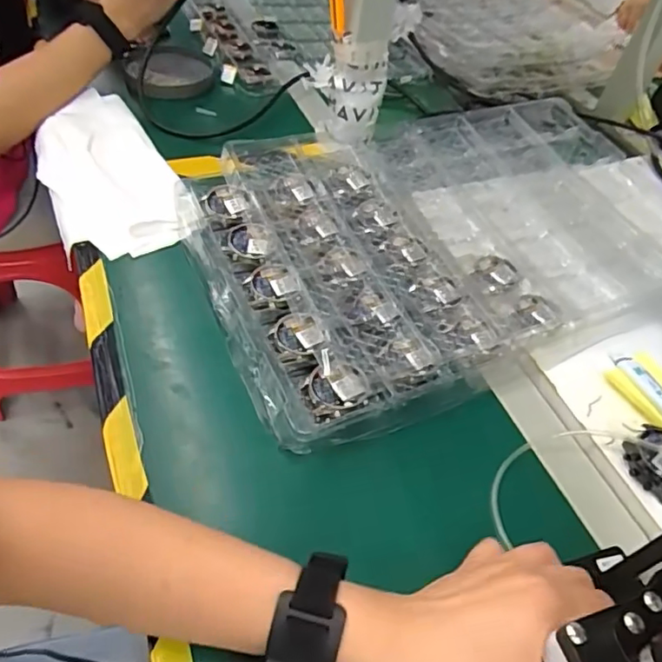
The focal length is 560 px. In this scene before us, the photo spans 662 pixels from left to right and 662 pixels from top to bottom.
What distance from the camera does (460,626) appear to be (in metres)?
0.27

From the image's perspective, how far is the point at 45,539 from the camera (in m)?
0.28

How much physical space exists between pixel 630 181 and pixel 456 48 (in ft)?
1.01

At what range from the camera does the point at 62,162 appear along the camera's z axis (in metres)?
0.63

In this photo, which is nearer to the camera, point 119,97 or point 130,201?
point 130,201

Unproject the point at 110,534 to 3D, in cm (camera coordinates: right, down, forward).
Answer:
(-11.4, 10.5, 28.8)

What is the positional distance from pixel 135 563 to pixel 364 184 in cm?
43.4

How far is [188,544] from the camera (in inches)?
11.45

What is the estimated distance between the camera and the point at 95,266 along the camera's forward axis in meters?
0.51

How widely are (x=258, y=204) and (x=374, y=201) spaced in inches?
4.83

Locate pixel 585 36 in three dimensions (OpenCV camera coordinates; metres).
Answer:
(0.422, -0.488, 0.926)

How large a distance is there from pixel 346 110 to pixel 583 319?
1.117 feet

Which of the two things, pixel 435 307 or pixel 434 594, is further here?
pixel 435 307

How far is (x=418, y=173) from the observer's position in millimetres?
614

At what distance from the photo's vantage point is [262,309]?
0.47 m

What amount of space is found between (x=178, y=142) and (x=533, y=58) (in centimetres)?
54.6

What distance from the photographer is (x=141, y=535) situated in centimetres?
29.1

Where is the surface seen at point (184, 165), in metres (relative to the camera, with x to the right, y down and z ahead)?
(-0.165, -0.187, 0.629)

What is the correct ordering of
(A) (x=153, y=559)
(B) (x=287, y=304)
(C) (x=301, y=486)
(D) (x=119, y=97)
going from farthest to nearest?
(D) (x=119, y=97) > (B) (x=287, y=304) > (C) (x=301, y=486) > (A) (x=153, y=559)

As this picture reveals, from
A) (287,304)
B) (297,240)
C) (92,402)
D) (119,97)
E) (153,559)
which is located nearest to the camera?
(153,559)

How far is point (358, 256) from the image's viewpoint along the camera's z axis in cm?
51.9

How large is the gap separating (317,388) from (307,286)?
9.9 centimetres

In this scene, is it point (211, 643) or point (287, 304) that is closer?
point (211, 643)
